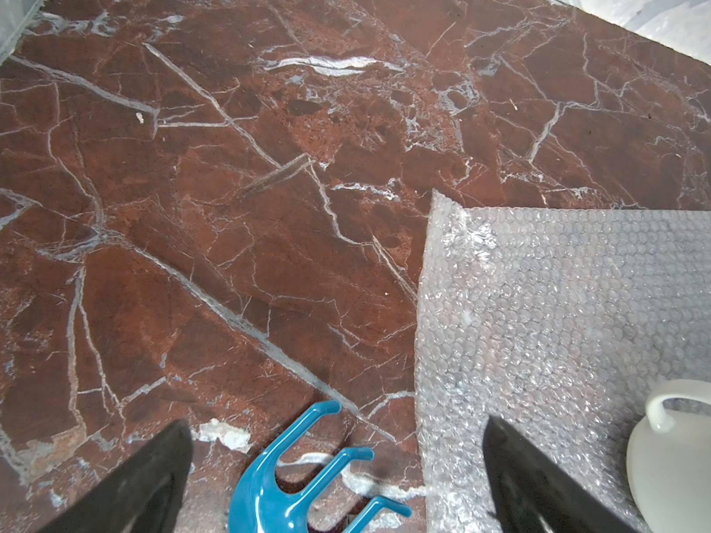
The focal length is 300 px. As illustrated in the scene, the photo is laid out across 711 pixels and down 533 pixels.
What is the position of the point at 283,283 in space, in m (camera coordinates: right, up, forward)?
(-0.051, -0.011, 0.206)

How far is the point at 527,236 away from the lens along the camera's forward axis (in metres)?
0.26

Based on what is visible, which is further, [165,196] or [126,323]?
[165,196]

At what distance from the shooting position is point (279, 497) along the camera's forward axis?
0.558 feet

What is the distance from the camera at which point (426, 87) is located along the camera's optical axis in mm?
277

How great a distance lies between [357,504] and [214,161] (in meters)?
0.24

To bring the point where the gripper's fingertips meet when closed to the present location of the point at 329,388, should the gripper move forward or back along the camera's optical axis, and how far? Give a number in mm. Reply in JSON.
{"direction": "forward", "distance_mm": 102}

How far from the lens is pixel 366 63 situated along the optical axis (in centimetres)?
26.8

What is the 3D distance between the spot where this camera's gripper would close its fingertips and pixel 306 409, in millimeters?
105

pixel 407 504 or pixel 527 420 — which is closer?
pixel 407 504

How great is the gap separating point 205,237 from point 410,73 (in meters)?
0.23

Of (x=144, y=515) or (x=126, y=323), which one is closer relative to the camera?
(x=144, y=515)

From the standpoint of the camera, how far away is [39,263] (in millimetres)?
172

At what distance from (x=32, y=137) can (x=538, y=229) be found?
38.6cm

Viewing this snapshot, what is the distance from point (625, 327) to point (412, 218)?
20.1 centimetres

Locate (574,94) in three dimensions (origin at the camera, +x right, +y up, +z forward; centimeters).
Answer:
(22.1, 16.4, 32.0)

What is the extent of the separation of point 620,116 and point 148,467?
455 mm

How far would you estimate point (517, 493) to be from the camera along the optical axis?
0.270 feet

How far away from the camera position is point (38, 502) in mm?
148

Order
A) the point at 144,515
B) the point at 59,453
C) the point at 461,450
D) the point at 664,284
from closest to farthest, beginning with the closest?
the point at 144,515 → the point at 59,453 → the point at 461,450 → the point at 664,284

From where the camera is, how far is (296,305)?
0.20 metres

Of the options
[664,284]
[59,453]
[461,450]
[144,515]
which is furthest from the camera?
[664,284]

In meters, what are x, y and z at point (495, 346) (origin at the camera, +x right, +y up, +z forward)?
(0.105, -0.057, 0.235)

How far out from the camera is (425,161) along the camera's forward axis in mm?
258

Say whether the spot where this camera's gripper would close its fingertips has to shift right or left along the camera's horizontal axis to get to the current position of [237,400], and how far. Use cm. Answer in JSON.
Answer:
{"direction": "left", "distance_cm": 6.7}

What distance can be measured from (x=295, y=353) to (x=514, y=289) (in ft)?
0.58

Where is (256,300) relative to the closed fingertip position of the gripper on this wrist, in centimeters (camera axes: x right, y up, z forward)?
(-6.1, 2.8, 10.3)
